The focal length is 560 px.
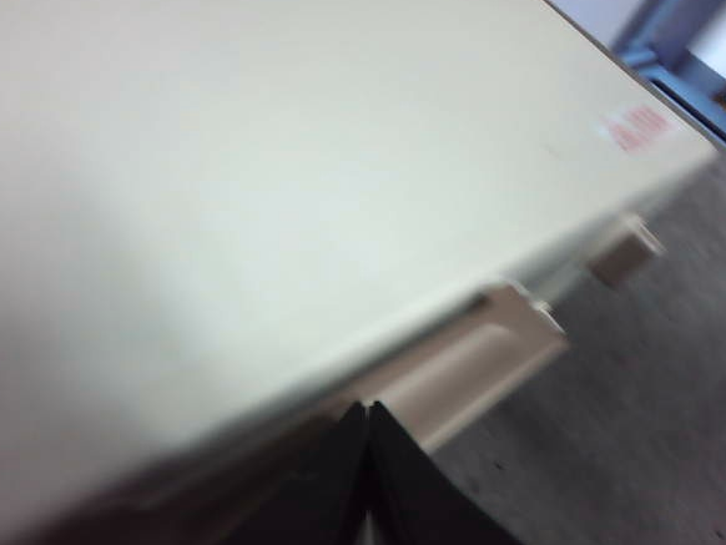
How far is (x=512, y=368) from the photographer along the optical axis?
6.01 inches

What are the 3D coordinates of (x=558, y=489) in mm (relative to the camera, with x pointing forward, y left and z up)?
(362, -125, -139)

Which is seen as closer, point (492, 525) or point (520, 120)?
point (492, 525)

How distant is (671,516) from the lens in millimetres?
377

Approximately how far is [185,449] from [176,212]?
54 mm

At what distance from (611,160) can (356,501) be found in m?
0.167

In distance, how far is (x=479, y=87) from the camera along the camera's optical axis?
0.692ft

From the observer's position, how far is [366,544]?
0.378 ft

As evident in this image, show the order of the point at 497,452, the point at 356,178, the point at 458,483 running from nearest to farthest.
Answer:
the point at 356,178 → the point at 458,483 → the point at 497,452

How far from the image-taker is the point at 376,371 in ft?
0.458

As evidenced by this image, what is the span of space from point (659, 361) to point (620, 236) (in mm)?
260

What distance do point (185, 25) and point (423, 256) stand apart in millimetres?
103

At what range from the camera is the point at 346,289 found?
0.133m

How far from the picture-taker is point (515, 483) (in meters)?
0.354

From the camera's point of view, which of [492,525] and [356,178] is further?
[356,178]

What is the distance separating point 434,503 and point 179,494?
0.058 meters

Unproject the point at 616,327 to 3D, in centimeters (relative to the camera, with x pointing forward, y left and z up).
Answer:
(47.5, -21.3, -4.6)

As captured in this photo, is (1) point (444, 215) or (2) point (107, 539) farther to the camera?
(1) point (444, 215)

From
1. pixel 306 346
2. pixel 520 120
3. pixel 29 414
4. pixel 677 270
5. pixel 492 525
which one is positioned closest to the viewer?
pixel 492 525

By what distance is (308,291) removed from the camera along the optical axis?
12.9cm

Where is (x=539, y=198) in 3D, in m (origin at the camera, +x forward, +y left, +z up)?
(0.180, -0.056, 0.023)

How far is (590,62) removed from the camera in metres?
0.255

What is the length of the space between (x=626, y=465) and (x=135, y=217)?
38.2 cm
